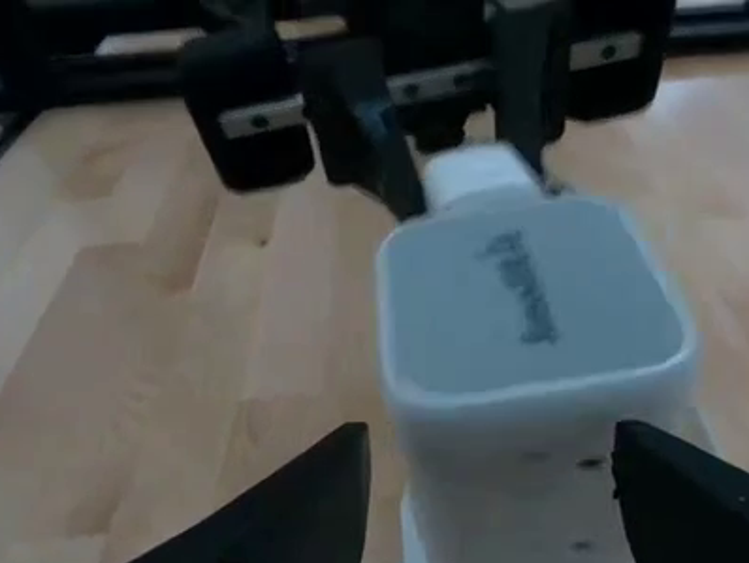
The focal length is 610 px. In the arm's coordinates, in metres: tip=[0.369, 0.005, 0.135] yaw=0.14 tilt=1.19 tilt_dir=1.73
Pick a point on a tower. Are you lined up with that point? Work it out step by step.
Tower: pixel (539, 358)
Where the gripper would land if lowered vertically: (487, 443)
Offset right in the picture ~ 0.011 m
Offset up in the picture ~ 0.013 m
Picture right, in the arm's axes = (cos(yaw), sin(yaw)) = (cos(0.14), sin(0.14)) = (0.990, 0.140)
Picture up, in the arm's axes = (-sin(yaw), cos(yaw)) = (-0.140, 0.990)
Move = offset right * picture right + offset up * picture up = 0.011 * (0.990, 0.140) + 0.013 * (-0.140, 0.990) = (0.009, 0.014) m
New position = tip + move = (0.369, 0.005) + (0.009, 0.014) = (0.378, 0.019) m
Distance to move = sqrt(0.009**2 + 0.014**2) = 0.017 m
Lined up (within 0.02 m)? 0.017 < 0.02, so yes
